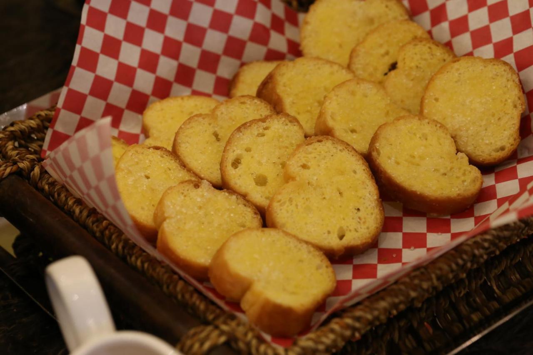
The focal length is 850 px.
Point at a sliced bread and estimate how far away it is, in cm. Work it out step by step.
Location: (273, 278)
Edges: (217, 251), (322, 301)
Apparent size = √((322 - 217)² + (301 - 251)²) = 116 px
Real size ≈ 6.7 cm
Depth = focal length · real size / apparent size = 850 · 6.7 / 116 = 49.1 cm
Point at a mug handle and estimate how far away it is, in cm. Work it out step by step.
Location: (77, 301)
Edges: (63, 258), (90, 337)
Apparent size = √((90 - 63)² + (337 - 258)²) = 83 px
Real size ≈ 3.9 cm
Depth = focal length · real size / apparent size = 850 · 3.9 / 83 = 39.9 cm
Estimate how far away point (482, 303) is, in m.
0.534
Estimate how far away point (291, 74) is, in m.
0.651
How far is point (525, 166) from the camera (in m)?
0.584
